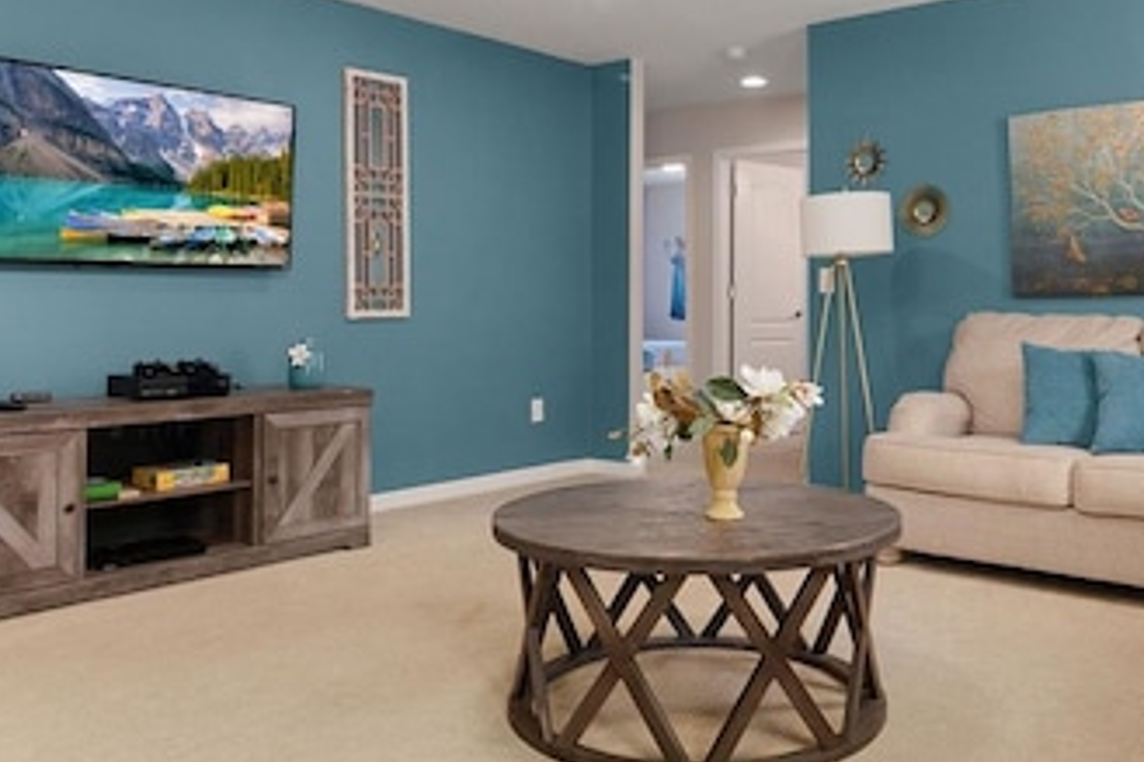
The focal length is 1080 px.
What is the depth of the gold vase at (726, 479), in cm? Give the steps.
Edge pixels: (728, 424), (718, 522)
Actual size ≈ 23.3 cm
Apparent size = √((728 − 718)² + (522 − 424)²) = 99 px
Depth = focal length × actual size / apparent size = 1080 × 23.3 / 99 = 254.2 cm
